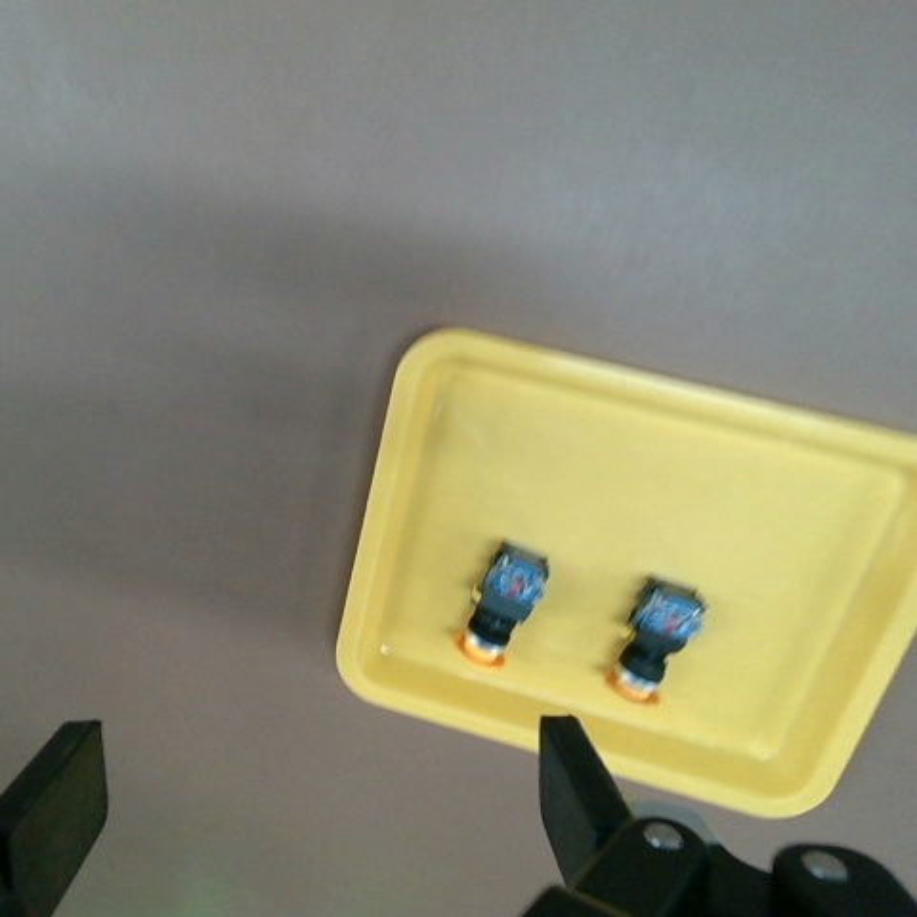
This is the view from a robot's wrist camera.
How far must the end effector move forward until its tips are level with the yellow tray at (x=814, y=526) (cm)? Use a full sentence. Only counting the approach direction, the yellow tray at (x=814, y=526) is forward of the fingertip plane by 28.2 cm.
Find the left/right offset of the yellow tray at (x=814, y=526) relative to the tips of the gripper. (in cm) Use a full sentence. In the left-right direction, the yellow tray at (x=814, y=526) is displaced from the claw by 28.4 cm right.
